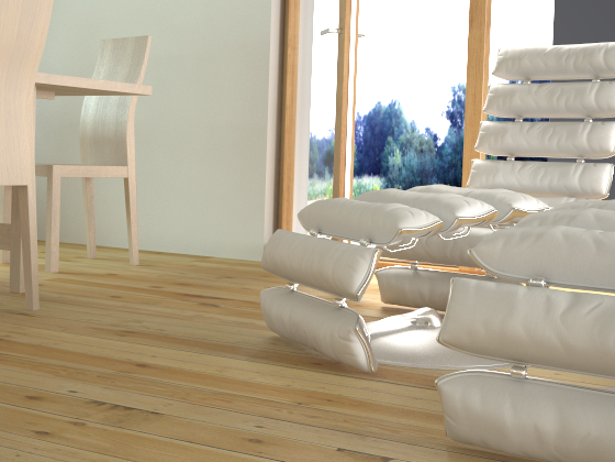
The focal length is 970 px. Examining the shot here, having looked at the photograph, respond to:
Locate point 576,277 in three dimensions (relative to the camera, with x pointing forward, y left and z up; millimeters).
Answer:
(1667, -457, -79)

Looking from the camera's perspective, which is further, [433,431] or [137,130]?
[137,130]

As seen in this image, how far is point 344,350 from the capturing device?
2.27 m

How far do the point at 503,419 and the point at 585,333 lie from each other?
0.67ft

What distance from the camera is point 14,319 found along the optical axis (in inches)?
113

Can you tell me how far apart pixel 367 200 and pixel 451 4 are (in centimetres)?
2499

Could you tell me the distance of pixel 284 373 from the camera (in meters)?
2.28

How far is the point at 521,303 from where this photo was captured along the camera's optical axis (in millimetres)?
1605

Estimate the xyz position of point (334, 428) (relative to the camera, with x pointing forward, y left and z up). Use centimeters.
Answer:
(184, -5, -37)

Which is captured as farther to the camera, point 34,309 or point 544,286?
point 34,309

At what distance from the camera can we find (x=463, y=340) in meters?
1.66

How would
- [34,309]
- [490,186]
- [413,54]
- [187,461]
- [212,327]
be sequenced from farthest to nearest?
[413,54] > [490,186] > [34,309] > [212,327] > [187,461]

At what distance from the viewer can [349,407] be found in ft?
6.53

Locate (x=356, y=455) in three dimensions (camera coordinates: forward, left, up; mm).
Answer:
(1673, -83, -381)

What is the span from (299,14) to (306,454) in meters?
3.12

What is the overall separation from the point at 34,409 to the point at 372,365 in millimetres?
771

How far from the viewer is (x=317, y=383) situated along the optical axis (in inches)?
86.4

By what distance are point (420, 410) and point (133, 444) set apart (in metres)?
0.60

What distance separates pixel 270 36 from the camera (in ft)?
15.0

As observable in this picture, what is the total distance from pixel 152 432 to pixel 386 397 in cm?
55

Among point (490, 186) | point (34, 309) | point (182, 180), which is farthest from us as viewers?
point (182, 180)

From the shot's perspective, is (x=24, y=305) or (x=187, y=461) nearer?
(x=187, y=461)

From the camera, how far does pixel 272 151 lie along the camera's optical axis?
4661 mm
